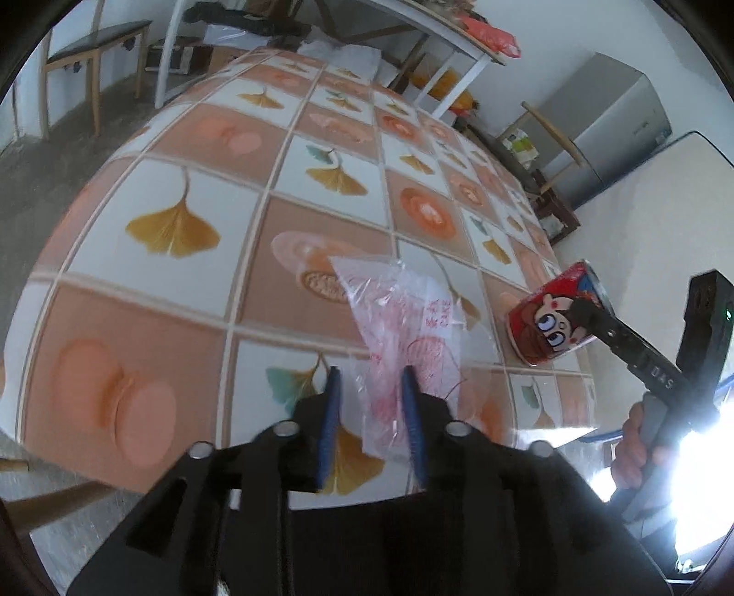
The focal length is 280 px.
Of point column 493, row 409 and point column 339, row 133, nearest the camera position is point column 493, row 409.
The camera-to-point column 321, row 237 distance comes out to 172 millimeters.
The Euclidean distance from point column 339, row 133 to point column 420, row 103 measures 1515 millimeters.
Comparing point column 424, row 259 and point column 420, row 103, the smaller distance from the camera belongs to point column 424, row 259.
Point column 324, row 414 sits 87 millimeters from the camera.
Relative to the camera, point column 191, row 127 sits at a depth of 154 millimeters.
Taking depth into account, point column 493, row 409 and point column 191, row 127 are 313 millimeters apart.
